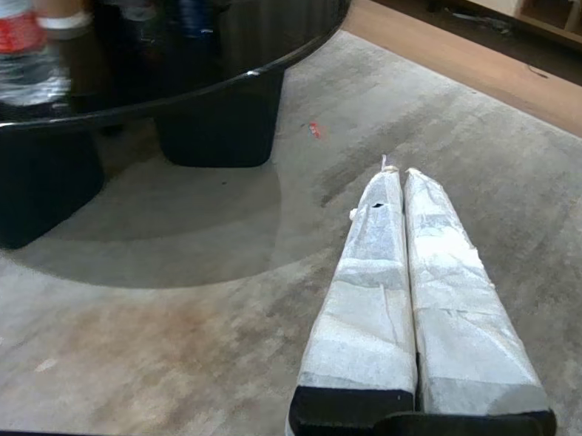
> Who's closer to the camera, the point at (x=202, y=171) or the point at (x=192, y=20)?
The point at (x=192, y=20), it seems.
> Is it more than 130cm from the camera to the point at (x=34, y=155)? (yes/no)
No.
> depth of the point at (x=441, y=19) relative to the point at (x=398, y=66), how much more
It's 22.4cm farther away.
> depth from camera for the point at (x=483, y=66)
The camera is 145.3cm from the point at (x=483, y=66).
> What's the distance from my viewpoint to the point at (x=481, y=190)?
105.6cm from the camera.
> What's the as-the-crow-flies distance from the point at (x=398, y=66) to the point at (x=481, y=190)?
I get 56.4cm.
